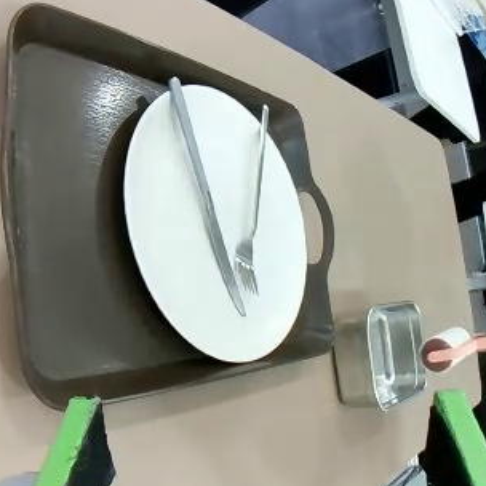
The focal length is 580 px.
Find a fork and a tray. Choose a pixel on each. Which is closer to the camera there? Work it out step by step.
Fork: pixel (245, 251), depth: about 55.4 cm
Tray: pixel (95, 336), depth: about 40.7 cm
Comparison: 40.7 < 55.4
Closer: tray
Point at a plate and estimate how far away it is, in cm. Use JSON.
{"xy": [173, 254], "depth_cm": 46.7}
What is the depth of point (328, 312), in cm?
65.3
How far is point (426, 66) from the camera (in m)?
1.33
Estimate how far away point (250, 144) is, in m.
0.58
